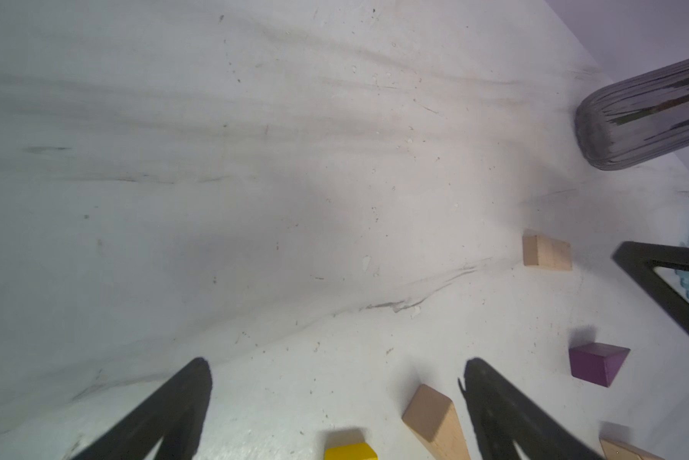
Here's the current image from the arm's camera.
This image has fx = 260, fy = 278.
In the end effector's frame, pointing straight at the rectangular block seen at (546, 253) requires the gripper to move down.
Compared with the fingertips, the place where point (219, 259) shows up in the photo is higher.
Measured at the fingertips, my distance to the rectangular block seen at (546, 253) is 25.5 cm.
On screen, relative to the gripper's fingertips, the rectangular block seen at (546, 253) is higher.
